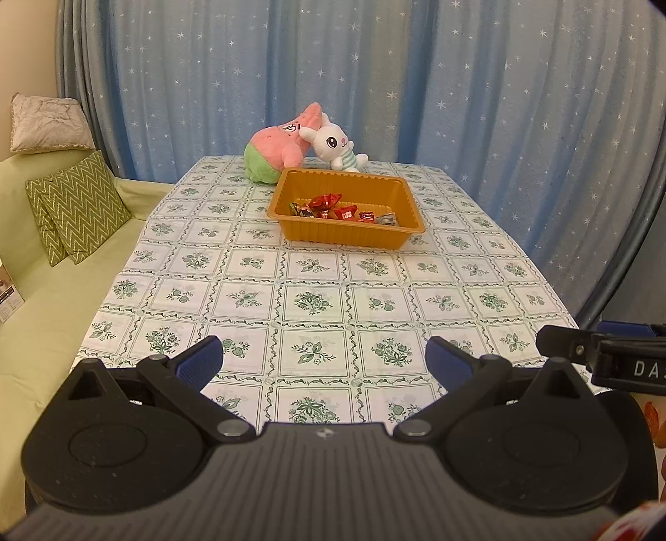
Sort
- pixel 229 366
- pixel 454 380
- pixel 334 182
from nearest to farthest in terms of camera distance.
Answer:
1. pixel 454 380
2. pixel 229 366
3. pixel 334 182

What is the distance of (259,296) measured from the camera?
1.454 ft

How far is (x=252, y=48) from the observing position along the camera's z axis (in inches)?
34.09

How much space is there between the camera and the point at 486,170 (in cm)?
97.2

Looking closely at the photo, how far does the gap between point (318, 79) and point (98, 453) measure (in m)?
1.072

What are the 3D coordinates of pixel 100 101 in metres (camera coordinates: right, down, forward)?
(-1.023, -0.737, 0.990)

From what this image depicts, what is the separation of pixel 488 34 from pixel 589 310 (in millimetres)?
1221

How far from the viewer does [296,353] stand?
1.212 feet

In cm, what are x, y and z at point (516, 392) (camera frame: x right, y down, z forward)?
(6.0, 4.0, 7.7)

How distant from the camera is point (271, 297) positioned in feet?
1.453

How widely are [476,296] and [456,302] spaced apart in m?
0.047

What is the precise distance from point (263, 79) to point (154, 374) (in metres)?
1.121

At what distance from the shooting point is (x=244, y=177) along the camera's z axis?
776 millimetres

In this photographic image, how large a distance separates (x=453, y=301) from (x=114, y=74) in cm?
155.3

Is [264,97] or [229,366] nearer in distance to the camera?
[229,366]

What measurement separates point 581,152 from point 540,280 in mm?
791

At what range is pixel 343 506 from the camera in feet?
0.130

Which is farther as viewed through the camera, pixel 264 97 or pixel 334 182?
pixel 264 97

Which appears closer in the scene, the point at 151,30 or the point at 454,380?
the point at 454,380

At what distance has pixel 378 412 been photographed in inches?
12.21

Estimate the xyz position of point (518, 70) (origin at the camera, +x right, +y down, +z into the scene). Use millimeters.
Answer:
(634, -632, 723)

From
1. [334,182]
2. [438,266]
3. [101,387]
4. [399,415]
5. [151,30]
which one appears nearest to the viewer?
[101,387]

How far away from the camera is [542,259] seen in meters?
1.156
